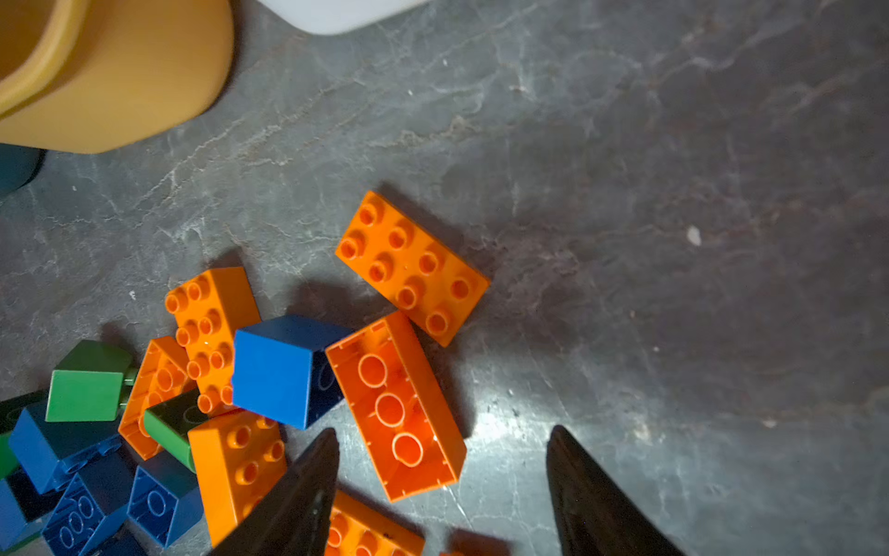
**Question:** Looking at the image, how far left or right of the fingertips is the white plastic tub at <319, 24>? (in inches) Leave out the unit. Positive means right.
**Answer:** -1.8

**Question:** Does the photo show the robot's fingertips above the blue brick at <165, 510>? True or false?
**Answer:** True

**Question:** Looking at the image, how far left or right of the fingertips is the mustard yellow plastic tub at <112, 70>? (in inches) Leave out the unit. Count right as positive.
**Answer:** -4.7

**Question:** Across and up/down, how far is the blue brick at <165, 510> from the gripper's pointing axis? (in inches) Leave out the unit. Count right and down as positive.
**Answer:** [-5.7, 3.7]

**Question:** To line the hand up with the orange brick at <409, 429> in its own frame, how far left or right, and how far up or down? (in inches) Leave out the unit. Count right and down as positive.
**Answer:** [-0.4, 1.0]

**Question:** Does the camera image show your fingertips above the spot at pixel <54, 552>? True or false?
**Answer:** True

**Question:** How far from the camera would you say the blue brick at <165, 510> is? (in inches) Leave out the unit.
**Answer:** 6.5

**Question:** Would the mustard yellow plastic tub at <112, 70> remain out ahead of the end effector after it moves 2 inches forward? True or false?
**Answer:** True

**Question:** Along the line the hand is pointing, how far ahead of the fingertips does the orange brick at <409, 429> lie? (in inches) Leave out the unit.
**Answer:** 1.0

